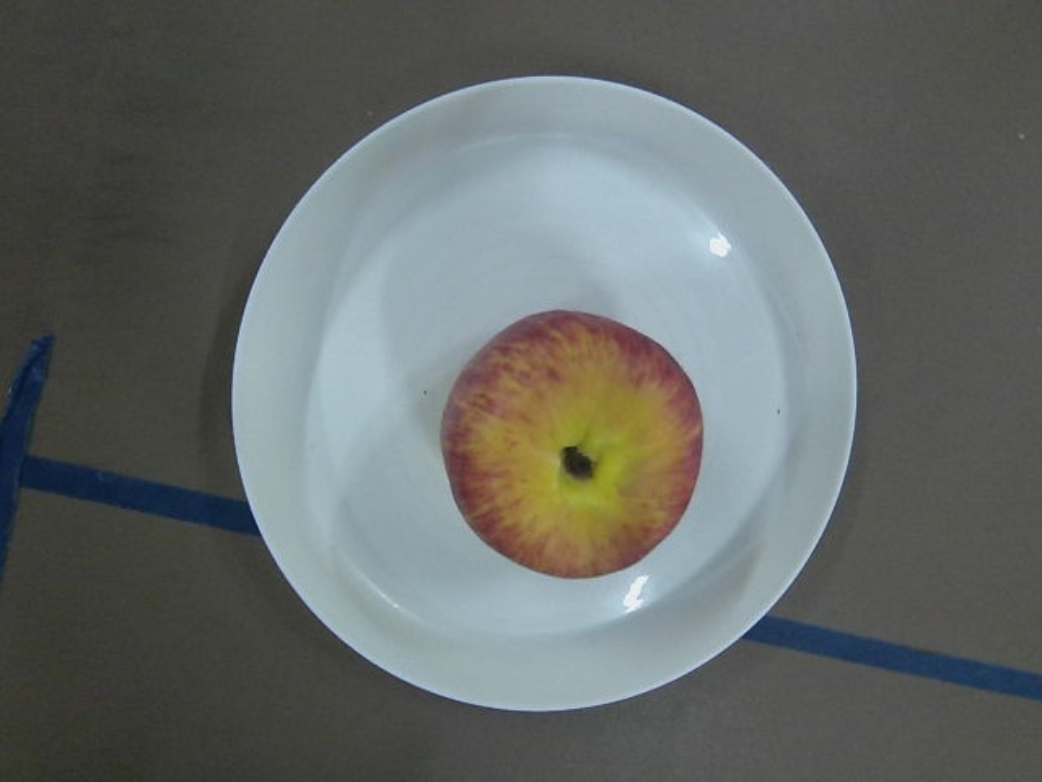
(1) In the wrist camera image, does the apple at <573, 445> need to be moved right or left to be at the white plate at <409, 245>?
Solution: left
(2) Does the white plate at <409, 245> measure less than 10 centimetres in width?
Solution: no
(3) Which way in the image, up or down, should the robot move the apple at <573, 445> to put it at the white plate at <409, 245>?
Solution: up
